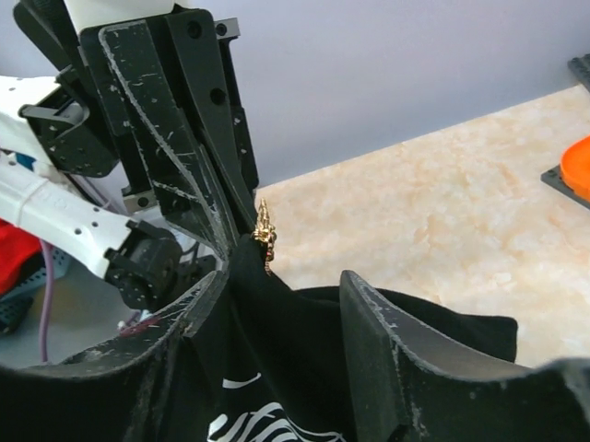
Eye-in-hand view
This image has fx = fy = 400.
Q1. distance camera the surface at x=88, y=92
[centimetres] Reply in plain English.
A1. In camera coordinates, the surface at x=88, y=92 has a depth of 25.8cm.

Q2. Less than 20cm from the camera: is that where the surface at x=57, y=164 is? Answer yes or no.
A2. no

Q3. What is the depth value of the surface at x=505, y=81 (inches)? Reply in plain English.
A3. The estimated depth of the surface at x=505, y=81 from the camera is 25.4in.

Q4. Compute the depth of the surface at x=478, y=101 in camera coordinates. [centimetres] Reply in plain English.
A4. The estimated depth of the surface at x=478, y=101 from the camera is 66.9cm.

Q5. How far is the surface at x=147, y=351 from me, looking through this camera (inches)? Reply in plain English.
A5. In camera coordinates, the surface at x=147, y=351 has a depth of 2.9in.

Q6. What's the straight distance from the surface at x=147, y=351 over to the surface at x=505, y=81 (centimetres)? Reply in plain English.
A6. Measured in 3D, the distance from the surface at x=147, y=351 to the surface at x=505, y=81 is 72.7cm.

